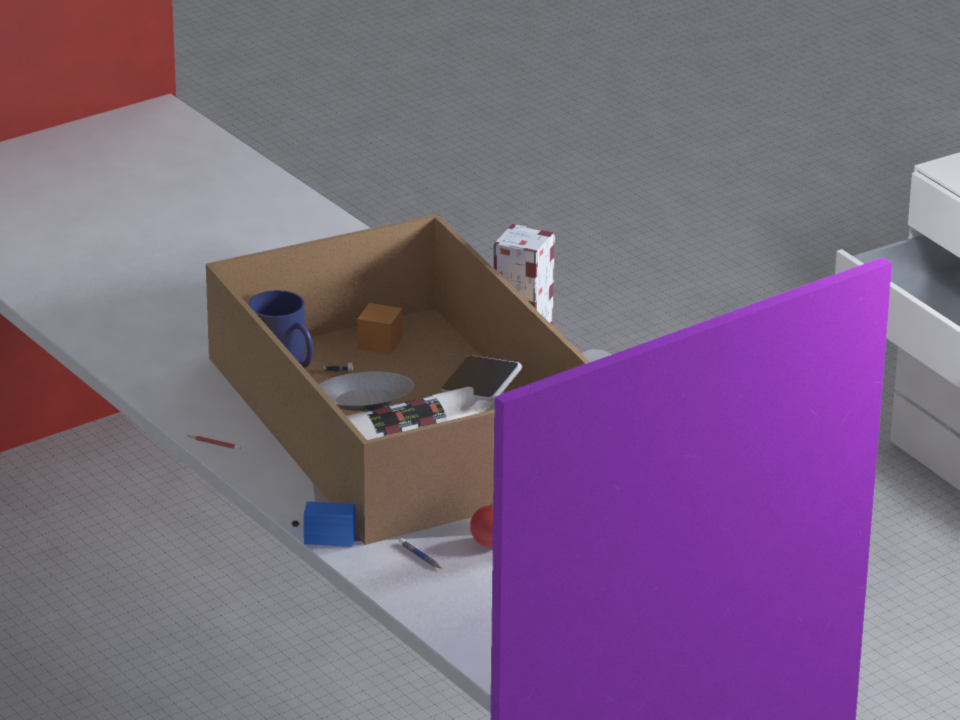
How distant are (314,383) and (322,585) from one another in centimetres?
104.8

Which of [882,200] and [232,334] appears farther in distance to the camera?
[882,200]

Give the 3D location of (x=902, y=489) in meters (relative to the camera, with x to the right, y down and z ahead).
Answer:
(0.779, 0.239, 6.169)

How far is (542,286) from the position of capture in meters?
5.22

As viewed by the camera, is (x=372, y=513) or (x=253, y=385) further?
(x=253, y=385)

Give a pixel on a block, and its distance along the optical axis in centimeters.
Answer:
(329, 524), 480.5 centimeters

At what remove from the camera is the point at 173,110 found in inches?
239.44

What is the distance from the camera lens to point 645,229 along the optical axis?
7.06 meters

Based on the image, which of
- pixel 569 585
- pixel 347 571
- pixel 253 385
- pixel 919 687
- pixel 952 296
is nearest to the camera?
pixel 569 585

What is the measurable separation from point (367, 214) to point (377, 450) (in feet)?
7.85

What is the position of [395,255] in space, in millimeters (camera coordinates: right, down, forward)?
(-135, -167, 5354)

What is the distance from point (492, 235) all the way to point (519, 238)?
1.83 metres

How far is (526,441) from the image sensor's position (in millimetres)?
4293

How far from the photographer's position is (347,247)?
530.5 centimetres

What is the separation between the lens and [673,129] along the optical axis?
748.2 cm

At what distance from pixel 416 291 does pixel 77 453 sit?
110.6cm

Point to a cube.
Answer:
[380, 328]

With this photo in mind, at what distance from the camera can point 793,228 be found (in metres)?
7.07

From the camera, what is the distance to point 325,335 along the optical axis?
5357mm
